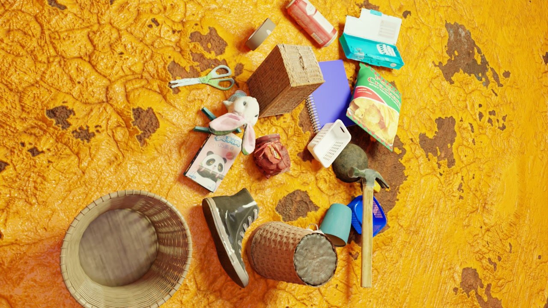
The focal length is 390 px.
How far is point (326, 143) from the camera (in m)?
1.110
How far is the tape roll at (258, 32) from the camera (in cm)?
106.8
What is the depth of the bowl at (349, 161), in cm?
118.1
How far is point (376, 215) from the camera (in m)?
1.143
